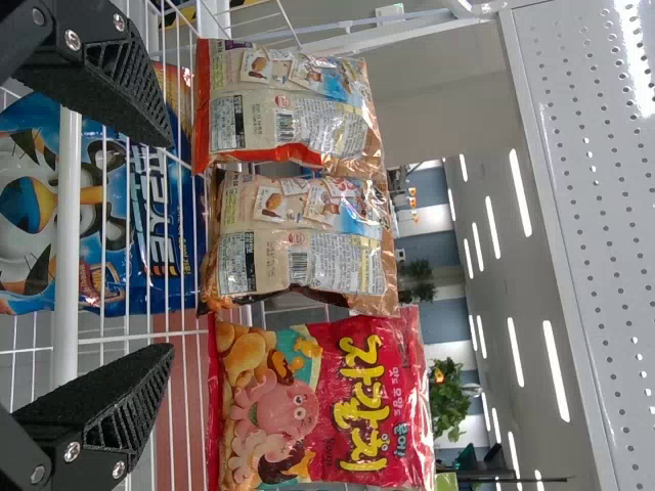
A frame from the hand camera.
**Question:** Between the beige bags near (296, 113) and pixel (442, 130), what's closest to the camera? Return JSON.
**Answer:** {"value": "beige bags near (296, 113)"}

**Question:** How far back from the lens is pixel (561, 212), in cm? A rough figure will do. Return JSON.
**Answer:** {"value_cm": 42}

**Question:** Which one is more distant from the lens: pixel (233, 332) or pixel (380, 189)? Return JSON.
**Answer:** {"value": "pixel (380, 189)"}

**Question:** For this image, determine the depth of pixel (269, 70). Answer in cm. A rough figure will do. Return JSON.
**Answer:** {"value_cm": 42}

